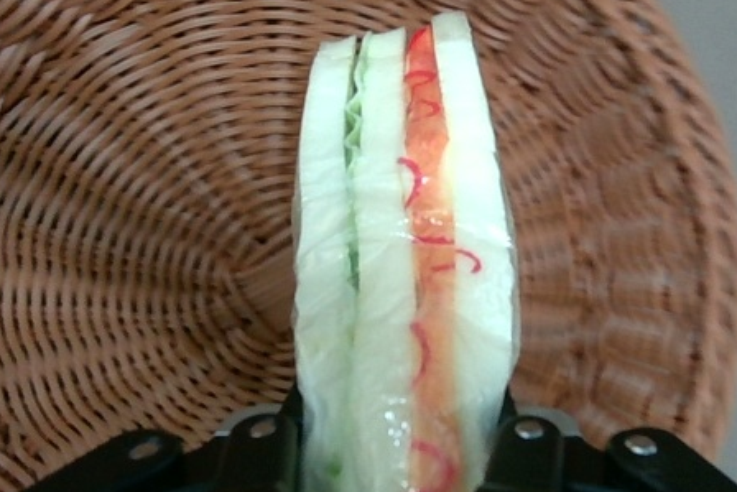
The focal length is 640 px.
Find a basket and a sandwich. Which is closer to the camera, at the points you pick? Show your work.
Basket: pixel (107, 119), depth ~ 21.3 cm
Sandwich: pixel (403, 247), depth ~ 13.7 cm
Comparison: 13.7 < 21.3
Closer to the camera: sandwich
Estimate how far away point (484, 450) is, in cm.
12.5
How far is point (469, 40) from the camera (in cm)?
16.7
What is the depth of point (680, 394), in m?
0.21
